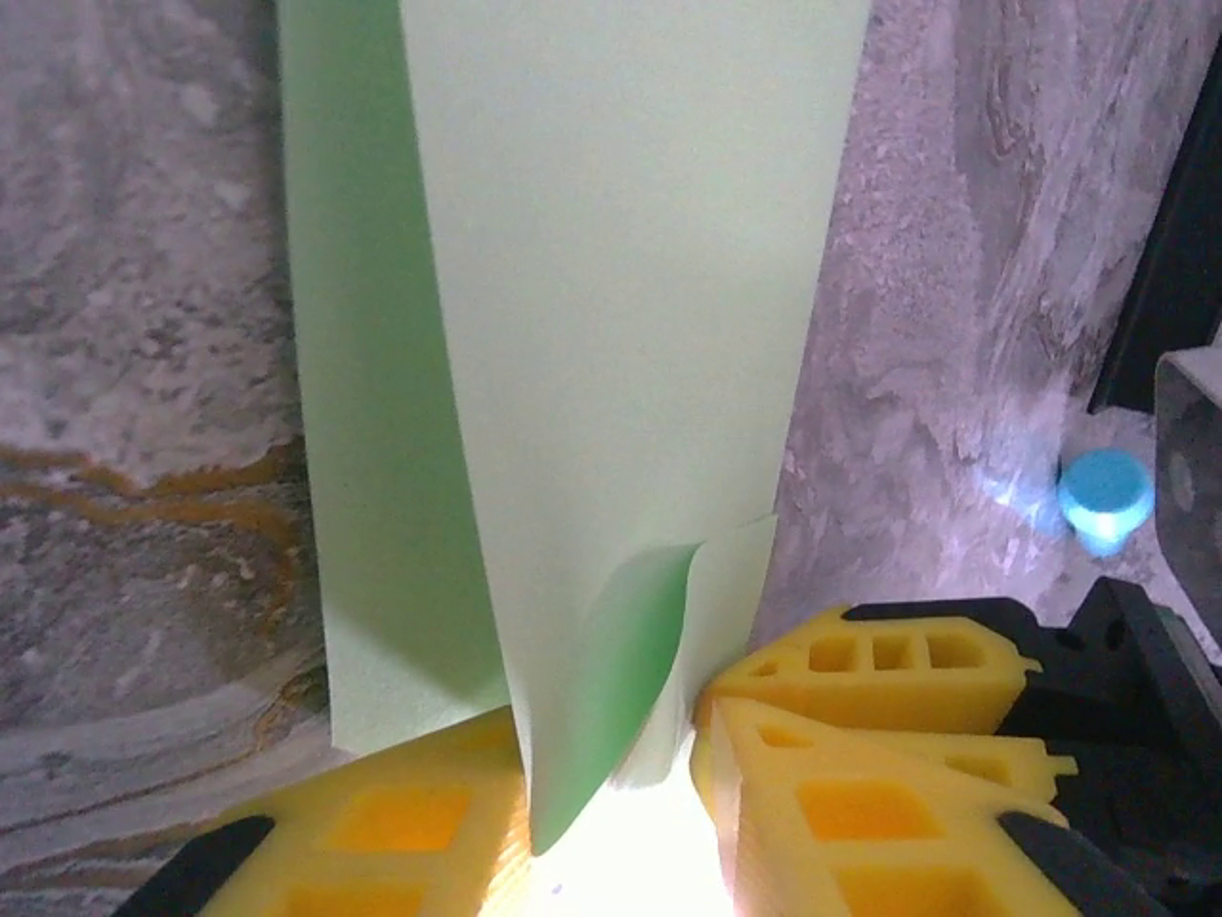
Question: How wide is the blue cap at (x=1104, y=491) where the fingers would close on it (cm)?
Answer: 5

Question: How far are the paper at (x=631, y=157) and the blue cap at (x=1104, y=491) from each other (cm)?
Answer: 39

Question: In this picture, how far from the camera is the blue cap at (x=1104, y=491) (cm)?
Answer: 38

